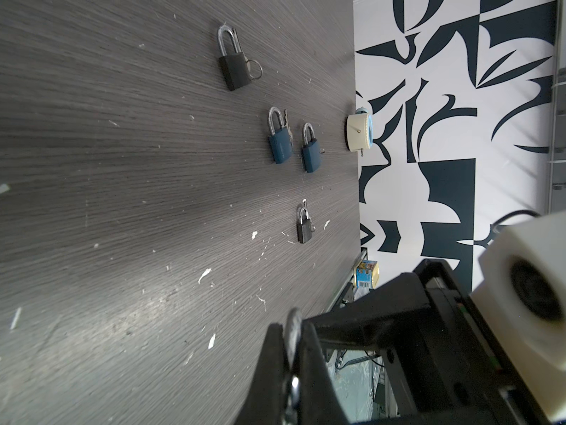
Need depth of the shackle at (293, 326) from the camera. [millimeters]
About 88 millimetres.

Find the distance between the shackle at (293, 326) and the point at (494, 132). [millimeters]
Just about 759 millimetres.

Roughly how much farther back than the point at (130, 317) is the point at (272, 135) in millimeters?
It's 127 millimetres farther away.

Who's closer to the camera, the point at (375, 49) or the point at (534, 409)?
Closer: the point at (534, 409)

Estimate depth: the point at (494, 132). [millimeters]
The depth is 580 millimetres.

So how far away from us is the point at (521, 258) in this picture in millimeters?
That's 72 millimetres.

What distance is there between the point at (534, 409) and the point at (118, 132) in millimeters?
roughly 248 millimetres

